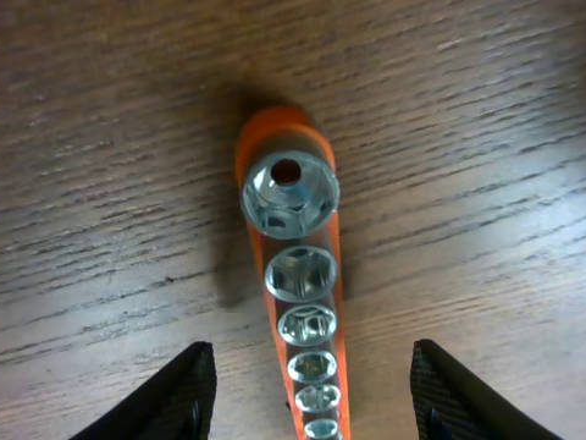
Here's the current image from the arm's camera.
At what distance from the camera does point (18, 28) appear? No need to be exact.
I'd estimate 7 centimeters.
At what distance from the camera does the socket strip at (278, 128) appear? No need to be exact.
I'd estimate 7 centimeters.
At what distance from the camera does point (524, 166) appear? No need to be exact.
I'd estimate 9 centimeters.
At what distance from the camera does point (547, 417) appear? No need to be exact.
I'd estimate 15 centimeters.
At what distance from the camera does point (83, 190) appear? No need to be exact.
I'd estimate 8 centimeters.
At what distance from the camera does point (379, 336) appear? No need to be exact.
I'd estimate 11 centimeters.
